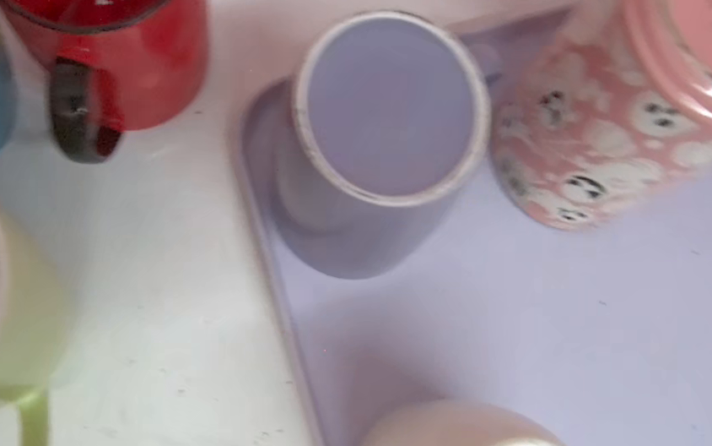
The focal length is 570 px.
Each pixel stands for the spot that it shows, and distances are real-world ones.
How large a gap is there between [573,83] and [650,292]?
0.131m

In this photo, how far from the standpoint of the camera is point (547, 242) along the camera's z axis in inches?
12.46

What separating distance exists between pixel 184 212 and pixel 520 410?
19.6cm

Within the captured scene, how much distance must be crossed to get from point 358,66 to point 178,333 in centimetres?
14.3

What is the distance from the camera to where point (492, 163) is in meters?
0.324

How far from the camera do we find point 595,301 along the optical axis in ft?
1.023

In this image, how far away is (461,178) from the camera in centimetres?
22.1

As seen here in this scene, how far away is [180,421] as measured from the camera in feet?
0.845

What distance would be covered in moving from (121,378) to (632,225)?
28.0cm

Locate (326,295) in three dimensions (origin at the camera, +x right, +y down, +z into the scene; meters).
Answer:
(-0.016, 0.035, 0.286)

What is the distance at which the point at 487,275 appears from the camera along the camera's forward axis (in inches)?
12.00

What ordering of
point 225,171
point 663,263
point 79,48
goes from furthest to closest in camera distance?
point 663,263 > point 225,171 > point 79,48

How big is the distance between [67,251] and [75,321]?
33 millimetres

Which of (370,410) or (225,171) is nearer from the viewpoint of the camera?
(370,410)

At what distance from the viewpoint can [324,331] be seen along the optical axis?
281 mm

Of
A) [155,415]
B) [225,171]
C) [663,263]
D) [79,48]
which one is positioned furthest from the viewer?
[663,263]

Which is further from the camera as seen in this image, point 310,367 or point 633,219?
point 633,219

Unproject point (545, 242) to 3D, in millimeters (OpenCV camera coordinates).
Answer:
(100, 12, 316)

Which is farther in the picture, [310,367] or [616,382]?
[616,382]

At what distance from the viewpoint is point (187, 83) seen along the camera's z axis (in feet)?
0.927

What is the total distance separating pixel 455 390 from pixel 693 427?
0.425 ft

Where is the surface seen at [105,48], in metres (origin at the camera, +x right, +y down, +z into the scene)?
(-0.096, -0.061, 0.221)

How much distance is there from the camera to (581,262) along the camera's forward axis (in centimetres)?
31.7
